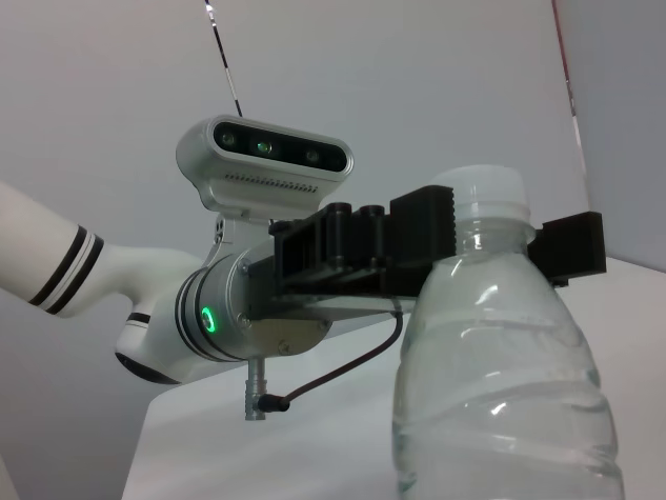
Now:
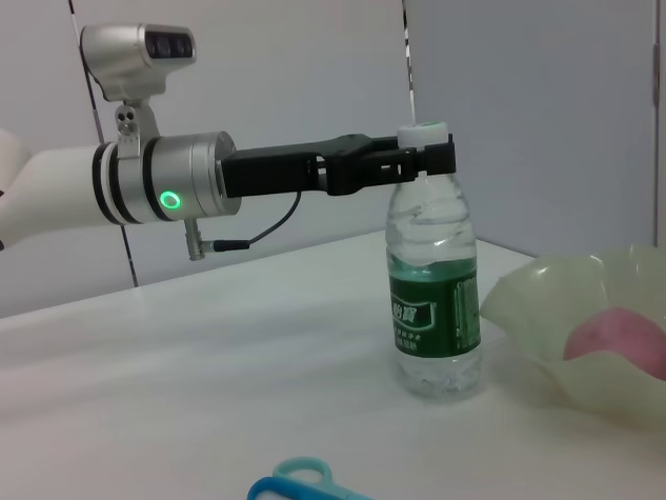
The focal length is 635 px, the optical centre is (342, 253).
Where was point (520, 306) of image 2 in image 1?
out of view
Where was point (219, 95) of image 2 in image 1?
[374, 159]
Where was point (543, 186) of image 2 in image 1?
out of view
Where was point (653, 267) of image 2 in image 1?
out of view
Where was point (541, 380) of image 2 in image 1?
out of view
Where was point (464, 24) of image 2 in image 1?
[634, 52]
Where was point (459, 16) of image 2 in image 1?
[626, 44]
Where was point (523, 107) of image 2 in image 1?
out of view
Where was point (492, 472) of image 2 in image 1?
out of view
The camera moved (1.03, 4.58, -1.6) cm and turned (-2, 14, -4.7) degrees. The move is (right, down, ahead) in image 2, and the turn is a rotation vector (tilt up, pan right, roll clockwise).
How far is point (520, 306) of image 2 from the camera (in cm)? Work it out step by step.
Match in image 1: out of view, so can't triangulate
Estimated depth ≈ 46.1 cm
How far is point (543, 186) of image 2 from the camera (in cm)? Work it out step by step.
Match in image 1: out of view, so can't triangulate
Estimated depth ≈ 65.8 cm
